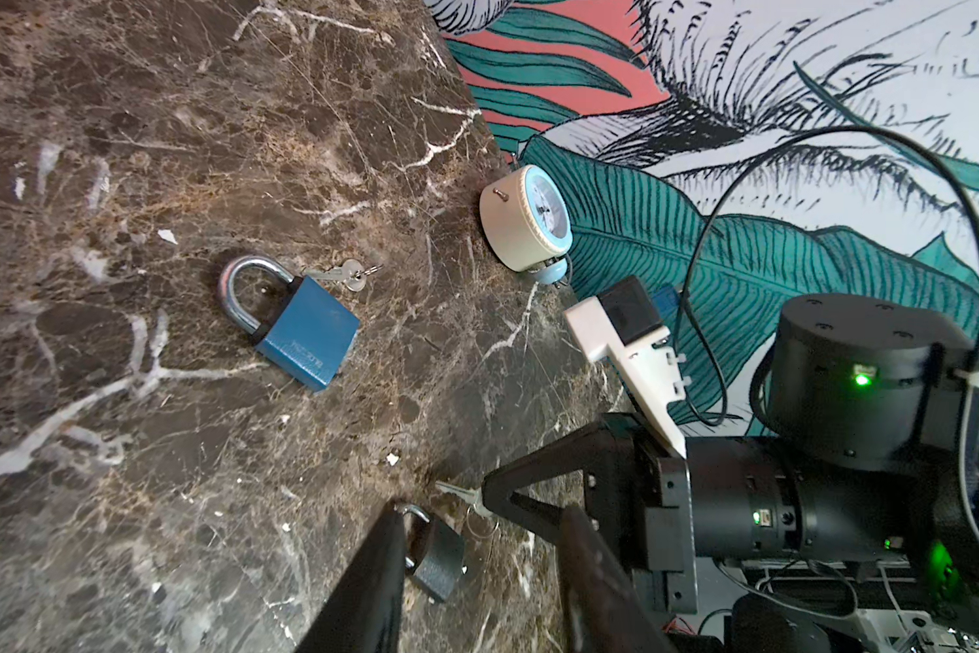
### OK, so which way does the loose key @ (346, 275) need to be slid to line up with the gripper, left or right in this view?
Right

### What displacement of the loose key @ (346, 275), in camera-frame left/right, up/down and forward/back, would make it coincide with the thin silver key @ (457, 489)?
0.07 metres to the right; 0.13 metres down; 0.01 metres forward

